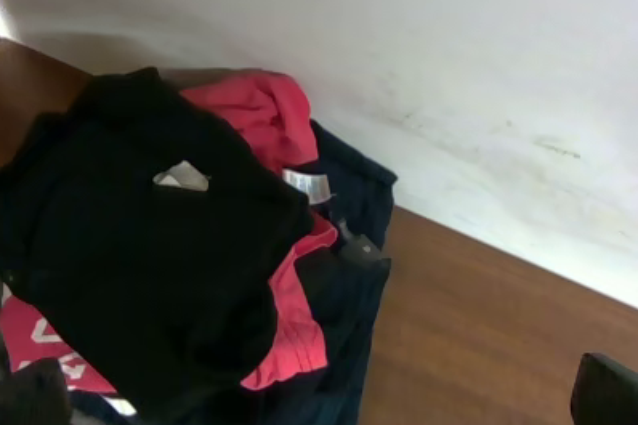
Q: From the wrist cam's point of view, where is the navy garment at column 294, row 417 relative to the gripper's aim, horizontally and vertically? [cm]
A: Left by 2.2 centimetres, down by 23.2 centimetres
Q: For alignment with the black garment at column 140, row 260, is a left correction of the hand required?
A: Yep
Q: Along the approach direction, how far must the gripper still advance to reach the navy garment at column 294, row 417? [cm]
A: About 19.5 centimetres
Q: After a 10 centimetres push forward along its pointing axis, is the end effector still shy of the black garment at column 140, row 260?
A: Yep
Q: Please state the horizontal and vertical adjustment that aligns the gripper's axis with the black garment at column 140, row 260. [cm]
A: Left by 10.9 centimetres, down by 9.6 centimetres
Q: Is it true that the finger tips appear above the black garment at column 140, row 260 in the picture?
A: Nope
